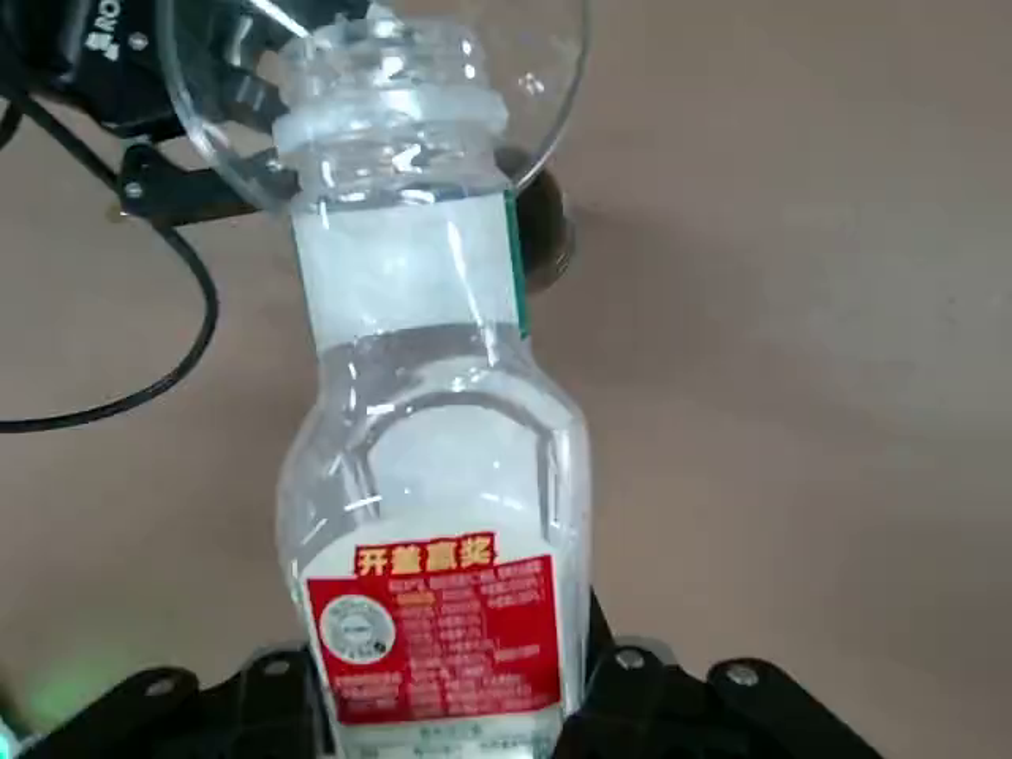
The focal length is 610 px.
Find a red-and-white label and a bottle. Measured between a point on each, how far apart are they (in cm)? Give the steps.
Red-and-white label: at (437, 631), depth ≈ 10.0 cm
Bottle: at (434, 490), depth ≈ 9.8 cm
Difference across the image ≈ 2.4 cm
Depth difference = 10.0 − 9.8 = 0.2 cm
Distance = √(difference across the image² + depth difference²) = √(2.4² + 0.2²) = 2.4 cm
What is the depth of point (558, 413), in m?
0.110
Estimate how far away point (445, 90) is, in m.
0.101
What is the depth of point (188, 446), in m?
0.589
